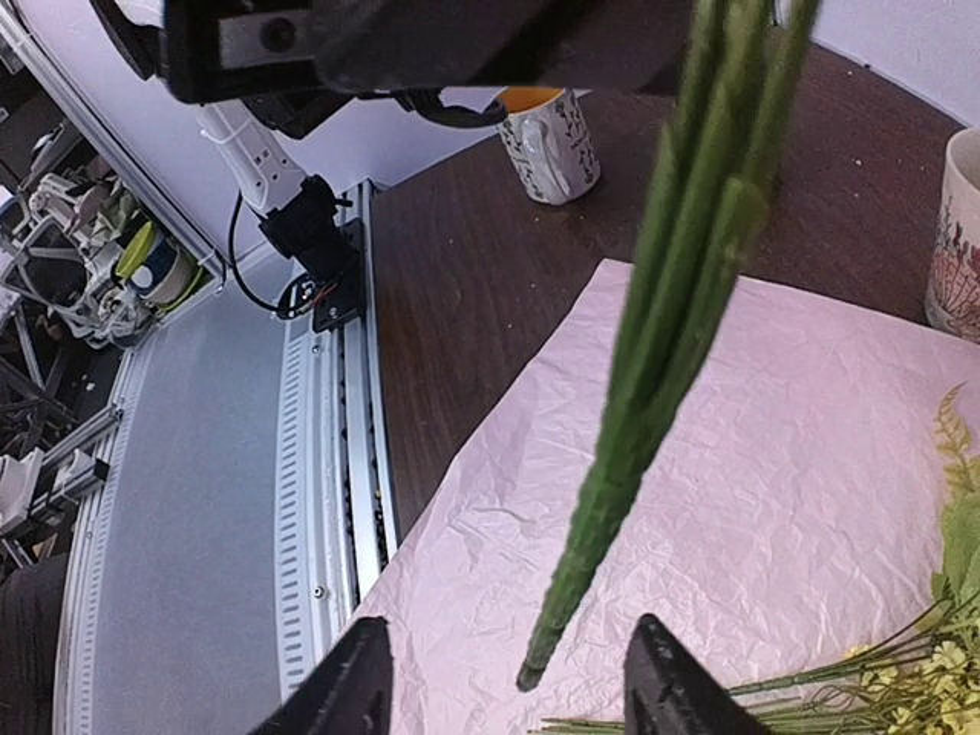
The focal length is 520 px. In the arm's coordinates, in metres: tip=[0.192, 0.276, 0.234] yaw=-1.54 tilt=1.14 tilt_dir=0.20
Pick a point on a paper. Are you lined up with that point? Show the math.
Paper: at (781, 536)
Going straight down, the gripper lands at: (642, 689)
Gap right in the picture: about 0.097 m
Gap up in the picture: about 0.075 m
Picture right, in the arm's axes = (cos(yaw), sin(yaw)) = (cos(-1.54), sin(-1.54)) = (0.031, -1.000)
Picture up, in the arm's axes = (-sin(yaw), cos(yaw)) = (1.000, 0.031)
Move = gap right * picture right + gap up * picture up = 0.097 * (0.031, -1.000) + 0.075 * (1.000, 0.031) = (0.078, -0.095) m
Goal = tip + move = (0.192, 0.276) + (0.078, -0.095) = (0.270, 0.181) m
Distance to move = sqrt(0.078^2 + (-0.095)^2) = 0.123 m
Lined up (within 0.02 m)? 0.123 >= 0.02, so no
